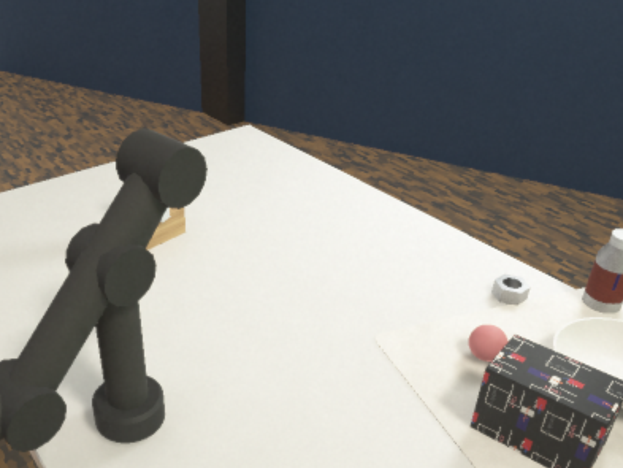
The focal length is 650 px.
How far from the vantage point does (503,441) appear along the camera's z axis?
682 mm

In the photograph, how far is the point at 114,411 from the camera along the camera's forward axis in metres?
0.63

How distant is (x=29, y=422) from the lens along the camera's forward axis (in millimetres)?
512

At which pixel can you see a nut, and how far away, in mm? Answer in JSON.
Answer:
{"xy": [511, 289], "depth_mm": 888}

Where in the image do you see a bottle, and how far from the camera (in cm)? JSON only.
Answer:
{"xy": [612, 272], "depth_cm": 86.3}

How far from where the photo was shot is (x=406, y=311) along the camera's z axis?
0.87 metres

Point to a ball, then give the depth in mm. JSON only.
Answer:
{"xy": [487, 341], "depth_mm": 769}

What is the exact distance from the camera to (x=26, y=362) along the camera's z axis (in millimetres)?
523

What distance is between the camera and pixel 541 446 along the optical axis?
657 millimetres

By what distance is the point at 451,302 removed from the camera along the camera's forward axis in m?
0.89

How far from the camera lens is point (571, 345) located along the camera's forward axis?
2.642 ft
